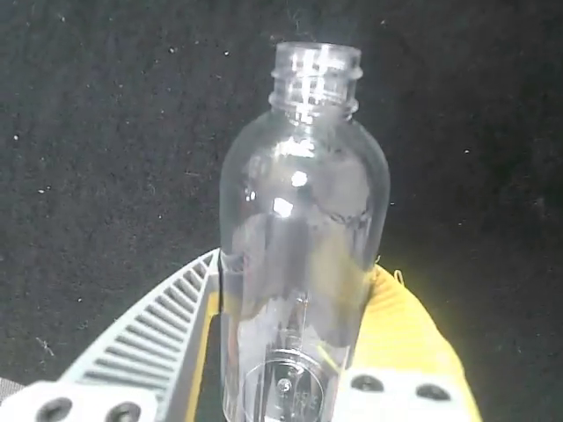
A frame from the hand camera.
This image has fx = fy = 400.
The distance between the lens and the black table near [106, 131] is 15.1 cm.
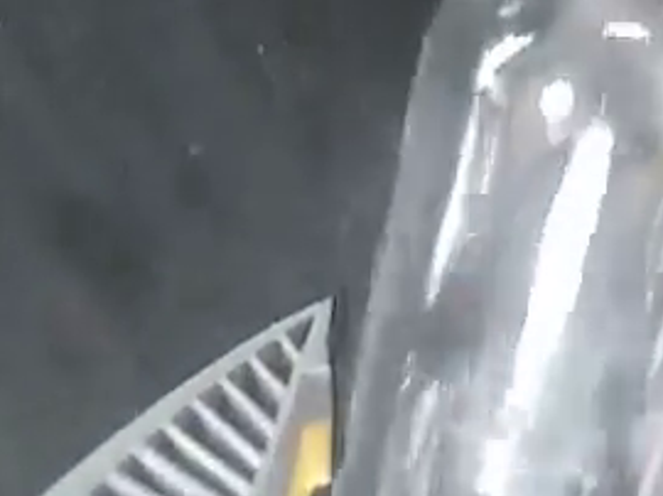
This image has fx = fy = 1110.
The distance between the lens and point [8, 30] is 16.1 cm.
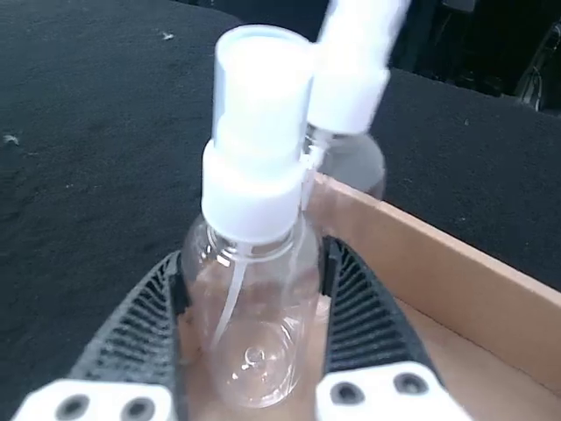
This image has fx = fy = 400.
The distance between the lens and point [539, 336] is 14.9 cm.
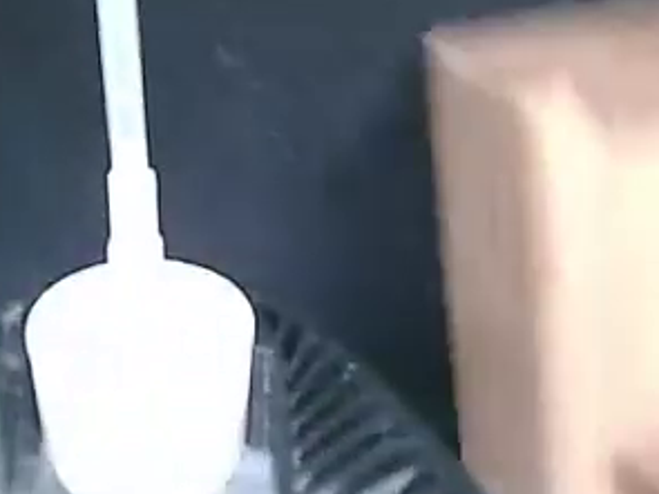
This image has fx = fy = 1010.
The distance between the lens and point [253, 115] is 18.9 cm.
